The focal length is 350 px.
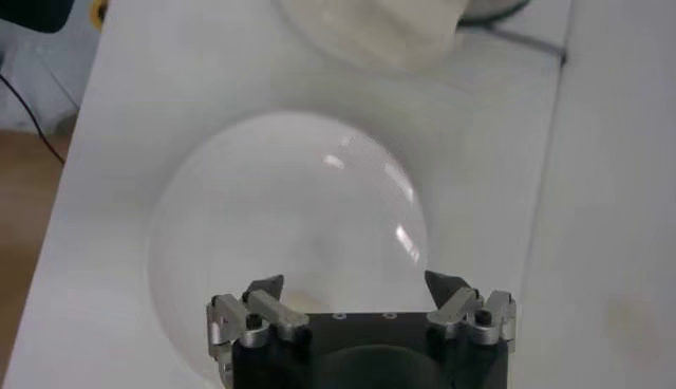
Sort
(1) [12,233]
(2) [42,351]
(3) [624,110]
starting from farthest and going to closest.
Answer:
(1) [12,233] > (3) [624,110] > (2) [42,351]

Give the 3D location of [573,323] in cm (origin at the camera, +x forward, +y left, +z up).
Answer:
(44.7, -30.2, -16.0)

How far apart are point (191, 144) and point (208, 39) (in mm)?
117

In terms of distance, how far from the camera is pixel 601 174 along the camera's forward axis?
0.460 m

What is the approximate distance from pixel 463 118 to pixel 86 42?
826 mm

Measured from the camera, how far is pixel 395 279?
43.7 centimetres

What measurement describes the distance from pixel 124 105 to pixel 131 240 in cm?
13.9

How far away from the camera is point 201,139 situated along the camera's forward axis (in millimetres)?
377

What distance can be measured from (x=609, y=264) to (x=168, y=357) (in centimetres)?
52.6

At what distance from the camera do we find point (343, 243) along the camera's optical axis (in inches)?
16.72

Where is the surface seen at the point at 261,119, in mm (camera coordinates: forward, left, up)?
(364, 83, 85)

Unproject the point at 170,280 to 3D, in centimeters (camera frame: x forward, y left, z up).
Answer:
(35.0, 17.2, -8.0)

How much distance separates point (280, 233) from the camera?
1.316ft

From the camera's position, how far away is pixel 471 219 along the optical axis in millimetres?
491

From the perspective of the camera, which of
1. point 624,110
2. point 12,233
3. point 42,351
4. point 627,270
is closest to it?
point 42,351

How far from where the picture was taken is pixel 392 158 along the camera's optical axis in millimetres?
417

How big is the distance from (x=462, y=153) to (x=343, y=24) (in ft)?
0.759

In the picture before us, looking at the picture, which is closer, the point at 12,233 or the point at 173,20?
the point at 173,20

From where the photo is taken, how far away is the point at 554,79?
539 millimetres

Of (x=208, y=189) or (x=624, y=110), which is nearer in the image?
(x=208, y=189)

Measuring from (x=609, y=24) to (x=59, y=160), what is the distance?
126.5 centimetres

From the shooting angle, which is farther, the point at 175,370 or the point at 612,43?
the point at 612,43

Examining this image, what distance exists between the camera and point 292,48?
0.408 metres
